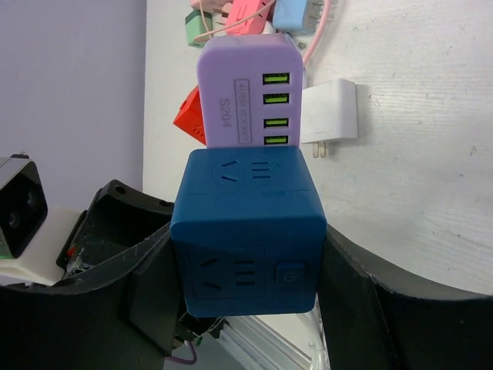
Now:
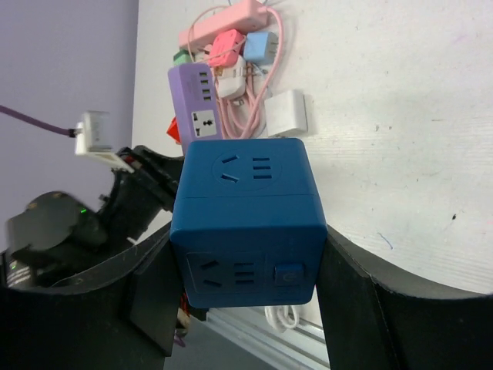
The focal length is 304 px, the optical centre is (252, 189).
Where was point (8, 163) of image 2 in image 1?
[5, 146]
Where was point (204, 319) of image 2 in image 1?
[217, 336]
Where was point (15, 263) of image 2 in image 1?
moved
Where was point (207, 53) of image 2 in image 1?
[225, 16]
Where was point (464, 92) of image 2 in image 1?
out of view
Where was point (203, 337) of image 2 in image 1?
[216, 354]
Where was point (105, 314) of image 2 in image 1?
on the gripper
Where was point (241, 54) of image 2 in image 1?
[269, 20]
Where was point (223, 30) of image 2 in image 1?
out of view
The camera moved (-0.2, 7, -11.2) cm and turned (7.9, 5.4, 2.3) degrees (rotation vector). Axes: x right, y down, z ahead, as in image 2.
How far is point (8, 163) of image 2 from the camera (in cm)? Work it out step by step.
Match in image 1: (5, 146)
Lens distortion: small
Without the rotation = (5, 146) rotated by (-7.9, -5.4, -2.3) degrees = (-45, 198)
Parallax in x = -45 - 8 = -53 px
Pixels from centre = -45 - 252 = -297 px
Depth = (focal length * move right - pixels from centre * move ahead) / parallax = (304 * (-0.2) - (-297) * (-11.2)) / (-53) = (-60.8 - 3326.4) / (-53) = -3387.2 / (-53) = 63.9 cm
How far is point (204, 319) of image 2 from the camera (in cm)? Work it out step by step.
Match in image 1: (217, 336)
Lens distortion: small
Without the rotation = (217, 336) rotated by (-7.9, -5.4, -2.3) degrees = (191, 397)
Parallax in y = 397 - 319 = 78 px
Pixels from centre = 397 - 189 = 208 px
Depth = (focal length * move down - pixels from centre * move ahead) / parallax = (304 * 7 - 208 * (-11.2)) / 78 = (2128 - (-2329.6)) / 78 = 4457.6 / 78 = 57.1 cm
